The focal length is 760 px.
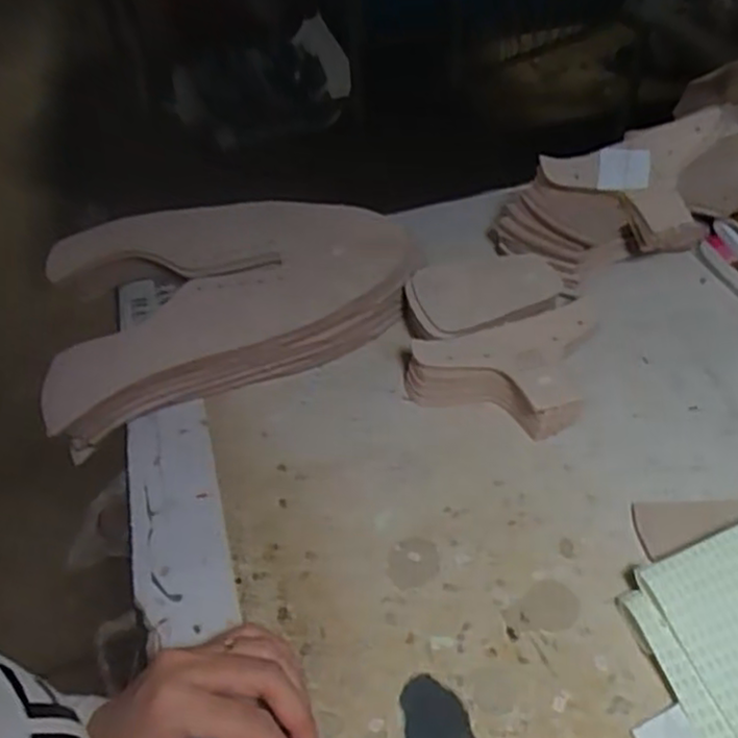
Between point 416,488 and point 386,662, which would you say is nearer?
point 386,662

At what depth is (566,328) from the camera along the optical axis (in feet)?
1.705

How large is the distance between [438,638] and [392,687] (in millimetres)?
36

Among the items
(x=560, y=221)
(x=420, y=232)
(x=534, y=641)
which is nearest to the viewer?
(x=534, y=641)

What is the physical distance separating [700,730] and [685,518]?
0.125 m

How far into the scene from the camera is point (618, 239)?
1.966ft

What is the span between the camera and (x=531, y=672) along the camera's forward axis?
0.398 m

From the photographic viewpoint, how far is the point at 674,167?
57.1 centimetres

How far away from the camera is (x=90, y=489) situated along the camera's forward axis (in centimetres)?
139.7

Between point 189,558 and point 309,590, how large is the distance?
3.02 inches

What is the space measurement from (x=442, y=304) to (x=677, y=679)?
0.281 meters

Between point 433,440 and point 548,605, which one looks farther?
point 433,440

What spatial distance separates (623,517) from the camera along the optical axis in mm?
459

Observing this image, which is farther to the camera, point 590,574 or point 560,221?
point 560,221

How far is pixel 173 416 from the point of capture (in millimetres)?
536

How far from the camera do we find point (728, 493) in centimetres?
46.5

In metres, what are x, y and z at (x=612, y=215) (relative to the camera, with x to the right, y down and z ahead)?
(0.187, -0.118, 0.582)

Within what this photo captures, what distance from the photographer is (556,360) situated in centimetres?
51.3

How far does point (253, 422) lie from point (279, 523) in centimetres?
8.7

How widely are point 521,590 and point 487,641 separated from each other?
0.120 feet

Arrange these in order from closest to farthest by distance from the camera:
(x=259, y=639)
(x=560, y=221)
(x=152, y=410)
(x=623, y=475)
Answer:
(x=259, y=639) → (x=623, y=475) → (x=152, y=410) → (x=560, y=221)

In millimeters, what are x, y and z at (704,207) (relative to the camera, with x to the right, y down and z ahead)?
(259, -124, 583)

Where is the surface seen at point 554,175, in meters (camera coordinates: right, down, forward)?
(0.141, -0.147, 0.575)
